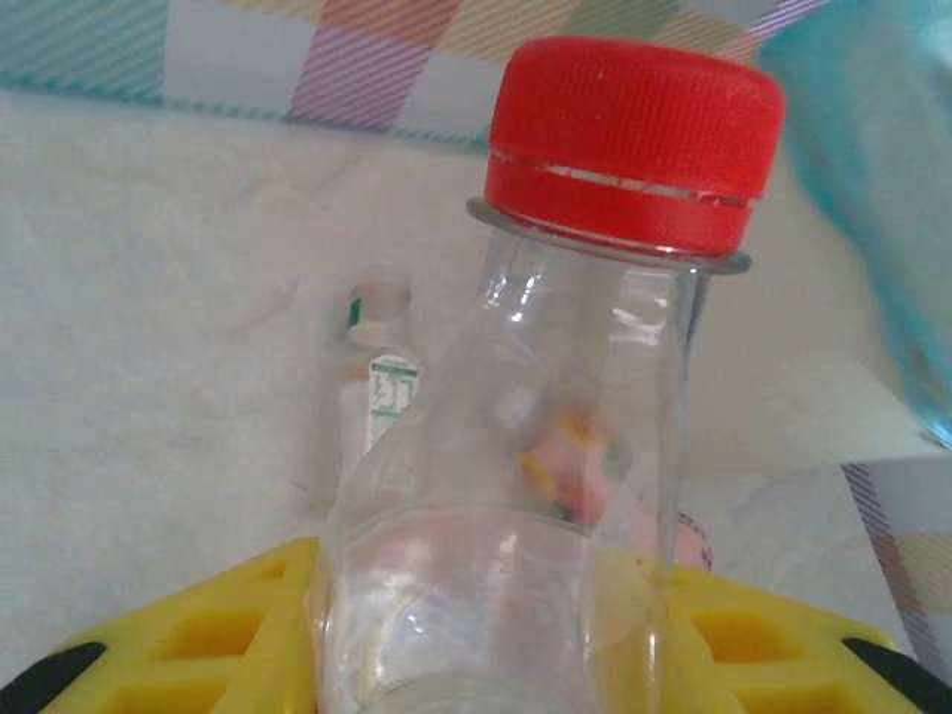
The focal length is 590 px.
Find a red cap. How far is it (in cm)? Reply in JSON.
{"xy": [682, 125], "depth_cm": 5.5}
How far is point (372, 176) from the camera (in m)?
0.46
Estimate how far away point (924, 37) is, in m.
0.24
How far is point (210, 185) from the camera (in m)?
0.39
